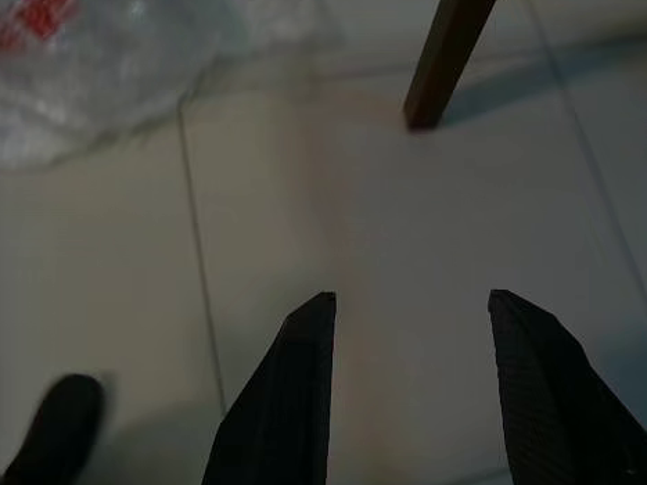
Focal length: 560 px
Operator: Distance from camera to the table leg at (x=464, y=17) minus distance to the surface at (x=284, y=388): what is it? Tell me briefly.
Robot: Approximately 0.526 metres.
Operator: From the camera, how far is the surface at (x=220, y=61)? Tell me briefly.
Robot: Somewhere near 0.798 metres.
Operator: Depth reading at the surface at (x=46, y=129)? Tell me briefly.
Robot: That's 0.730 metres.
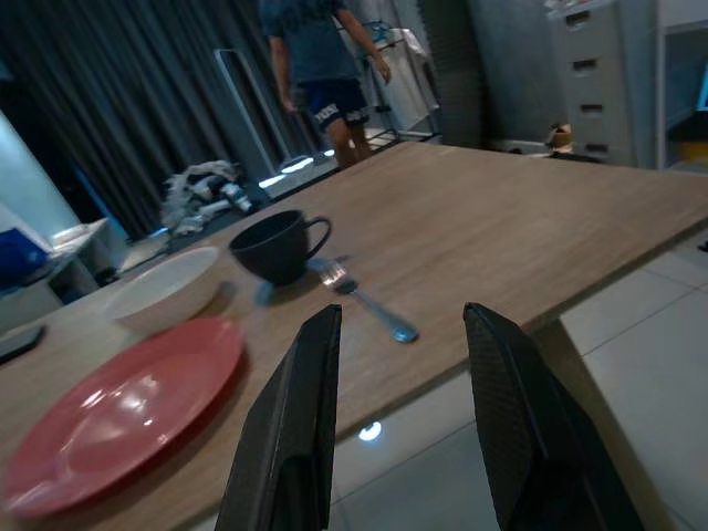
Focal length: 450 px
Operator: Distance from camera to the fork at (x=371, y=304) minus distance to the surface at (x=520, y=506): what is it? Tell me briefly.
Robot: Approximately 0.336 metres.
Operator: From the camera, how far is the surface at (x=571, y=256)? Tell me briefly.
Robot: Somewhere near 0.348 metres.
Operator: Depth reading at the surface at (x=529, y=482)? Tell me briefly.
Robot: That's 0.067 metres.
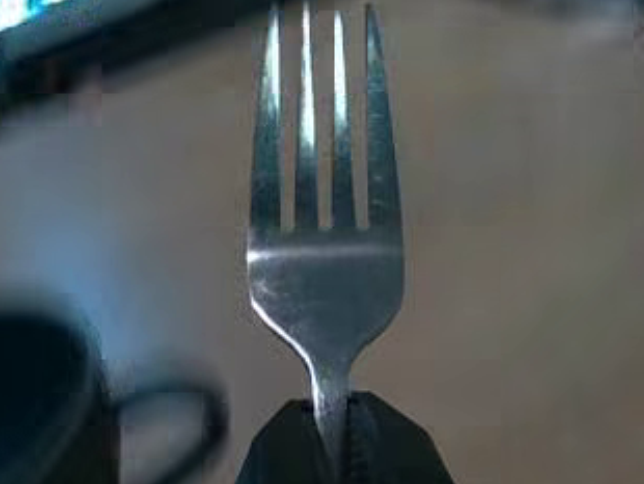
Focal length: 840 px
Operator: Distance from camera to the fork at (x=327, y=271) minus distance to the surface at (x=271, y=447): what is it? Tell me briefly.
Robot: Approximately 0.035 metres.
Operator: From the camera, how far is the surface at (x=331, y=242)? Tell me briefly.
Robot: Somewhere near 0.125 metres.
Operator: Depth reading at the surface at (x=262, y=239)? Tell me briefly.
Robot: That's 0.127 metres.
